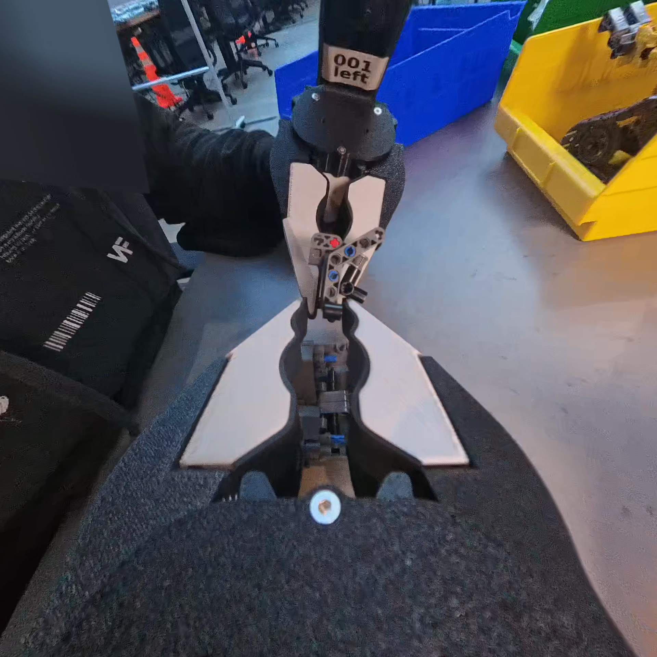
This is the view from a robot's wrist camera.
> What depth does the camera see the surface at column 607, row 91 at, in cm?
30.8 cm
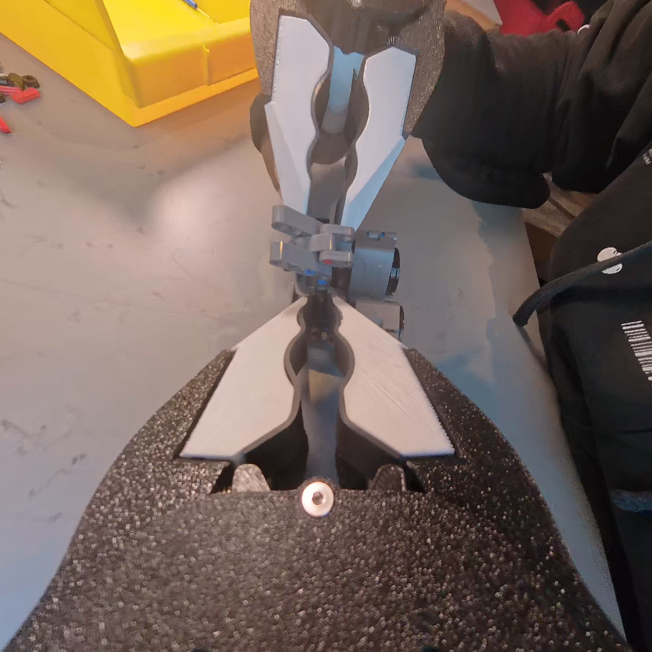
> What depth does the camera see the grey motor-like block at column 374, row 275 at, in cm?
14.4 cm
